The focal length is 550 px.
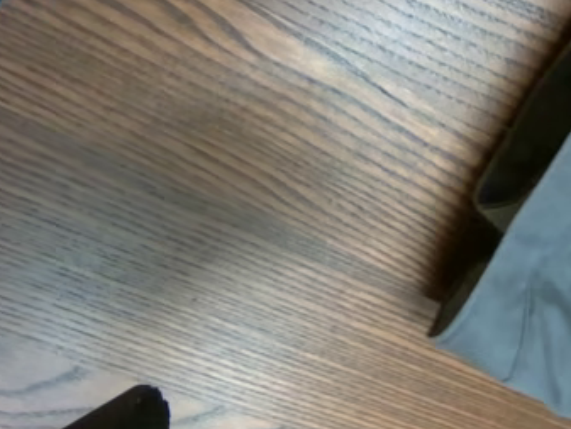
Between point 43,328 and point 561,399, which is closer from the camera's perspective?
point 561,399

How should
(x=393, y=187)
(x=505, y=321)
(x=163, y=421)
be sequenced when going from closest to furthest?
(x=163, y=421)
(x=505, y=321)
(x=393, y=187)

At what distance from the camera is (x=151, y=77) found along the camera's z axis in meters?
0.211

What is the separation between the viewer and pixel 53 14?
0.203 meters

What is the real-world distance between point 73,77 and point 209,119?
0.156 ft

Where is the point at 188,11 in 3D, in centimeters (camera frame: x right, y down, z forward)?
(-3.3, -7.2, 20.4)

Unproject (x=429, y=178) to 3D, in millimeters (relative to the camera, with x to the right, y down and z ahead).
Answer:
(62, -15, 229)

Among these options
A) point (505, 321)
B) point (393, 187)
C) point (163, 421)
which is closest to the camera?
point (163, 421)

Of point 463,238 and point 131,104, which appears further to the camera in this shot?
point 463,238

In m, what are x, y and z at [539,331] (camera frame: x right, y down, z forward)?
(0.103, 0.048, 0.210)

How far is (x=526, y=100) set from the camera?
0.219m

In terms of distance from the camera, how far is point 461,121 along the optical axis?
22.1 centimetres

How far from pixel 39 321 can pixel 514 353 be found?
7.50 inches

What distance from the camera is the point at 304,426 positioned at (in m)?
0.265

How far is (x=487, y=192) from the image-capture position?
22.3cm

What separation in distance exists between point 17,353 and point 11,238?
0.165 feet

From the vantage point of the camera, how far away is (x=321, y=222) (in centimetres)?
23.2

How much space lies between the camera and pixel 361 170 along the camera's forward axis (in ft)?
0.741

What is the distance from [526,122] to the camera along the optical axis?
217mm

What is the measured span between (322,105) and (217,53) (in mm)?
43

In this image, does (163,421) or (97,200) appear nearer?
(163,421)

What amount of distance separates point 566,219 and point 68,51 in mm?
191

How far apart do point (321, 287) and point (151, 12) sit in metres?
0.125
